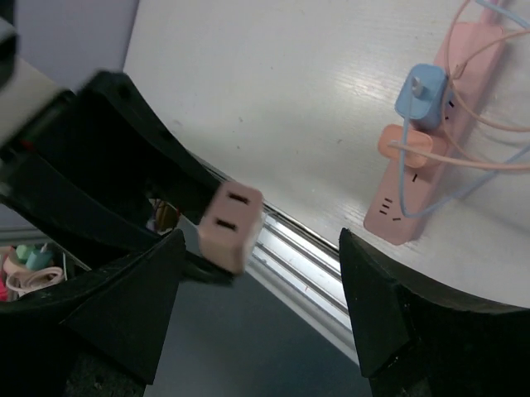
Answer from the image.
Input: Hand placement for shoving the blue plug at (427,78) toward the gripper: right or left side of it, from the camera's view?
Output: right
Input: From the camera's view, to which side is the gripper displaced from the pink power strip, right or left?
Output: left
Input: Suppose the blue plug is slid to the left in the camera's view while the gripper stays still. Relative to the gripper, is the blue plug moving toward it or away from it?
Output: toward it
